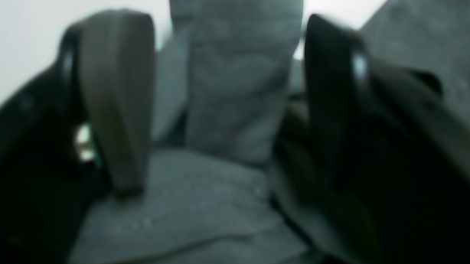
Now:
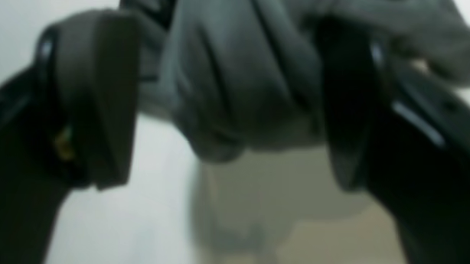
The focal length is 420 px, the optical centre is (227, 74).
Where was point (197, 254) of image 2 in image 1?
out of view
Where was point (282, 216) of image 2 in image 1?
out of view
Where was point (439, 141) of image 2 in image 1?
on the gripper
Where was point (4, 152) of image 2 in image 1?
on the gripper
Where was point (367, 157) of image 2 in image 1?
on the gripper
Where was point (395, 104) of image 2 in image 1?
on the gripper
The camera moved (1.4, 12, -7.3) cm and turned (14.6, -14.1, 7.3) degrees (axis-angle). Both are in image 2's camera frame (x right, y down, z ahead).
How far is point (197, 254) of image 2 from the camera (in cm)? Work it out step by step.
Same point in image 1: out of view, so can't triangulate
Depth by eye ≈ 21.2 cm
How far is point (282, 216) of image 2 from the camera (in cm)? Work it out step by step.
Same point in image 1: out of view, so can't triangulate
Depth by eye ≈ 20.7 cm
